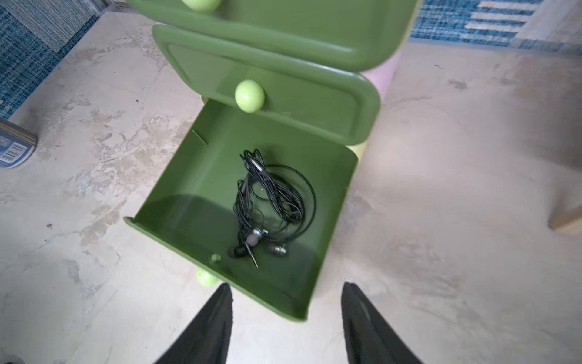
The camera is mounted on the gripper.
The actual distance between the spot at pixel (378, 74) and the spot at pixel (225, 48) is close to 10.9 cm.
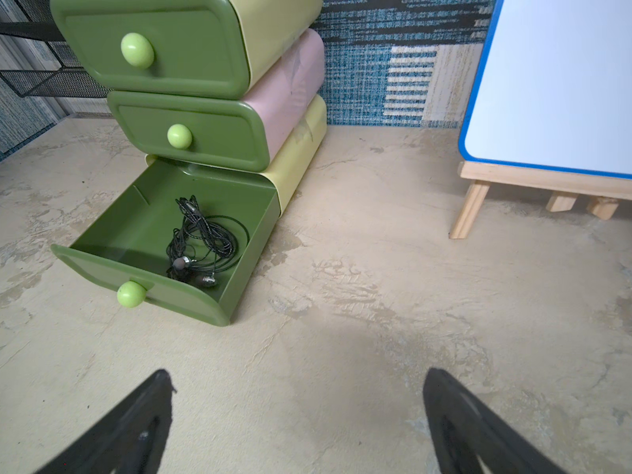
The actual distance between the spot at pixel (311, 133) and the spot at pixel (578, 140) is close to 27.7 cm.
